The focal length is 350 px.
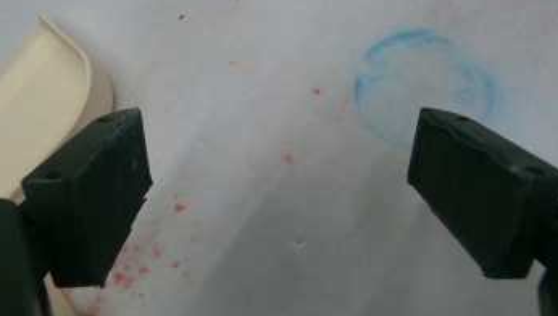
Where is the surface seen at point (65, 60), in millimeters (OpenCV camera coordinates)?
(-111, -51, 175)

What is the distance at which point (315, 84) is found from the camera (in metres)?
0.14

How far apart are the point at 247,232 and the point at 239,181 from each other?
0.77 inches

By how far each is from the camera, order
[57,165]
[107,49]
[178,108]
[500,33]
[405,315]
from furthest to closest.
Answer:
[107,49], [178,108], [500,33], [405,315], [57,165]

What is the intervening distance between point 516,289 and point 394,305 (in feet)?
0.11

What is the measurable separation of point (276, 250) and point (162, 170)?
59 mm

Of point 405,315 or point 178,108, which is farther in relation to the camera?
point 178,108

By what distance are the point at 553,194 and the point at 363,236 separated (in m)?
0.06

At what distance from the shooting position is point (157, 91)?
6.20 inches

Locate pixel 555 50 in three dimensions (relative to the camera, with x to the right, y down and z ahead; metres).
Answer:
(0.092, -0.036, 0.120)

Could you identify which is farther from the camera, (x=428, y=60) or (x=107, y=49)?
(x=107, y=49)

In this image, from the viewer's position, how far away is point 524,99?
0.12 meters

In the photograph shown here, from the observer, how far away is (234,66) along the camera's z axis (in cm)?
15.1

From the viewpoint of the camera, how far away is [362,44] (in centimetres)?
13.9

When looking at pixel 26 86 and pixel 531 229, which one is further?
pixel 26 86

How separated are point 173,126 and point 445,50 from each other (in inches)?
4.35

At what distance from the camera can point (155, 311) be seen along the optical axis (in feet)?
0.40

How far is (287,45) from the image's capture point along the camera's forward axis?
0.15 metres

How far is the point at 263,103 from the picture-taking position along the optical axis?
14.1 cm

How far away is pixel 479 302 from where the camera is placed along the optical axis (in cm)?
10.0

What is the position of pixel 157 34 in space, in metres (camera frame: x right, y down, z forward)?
(-0.061, -0.062, 0.171)

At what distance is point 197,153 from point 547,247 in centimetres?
11.1

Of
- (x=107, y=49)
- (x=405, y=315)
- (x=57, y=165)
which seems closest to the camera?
(x=57, y=165)
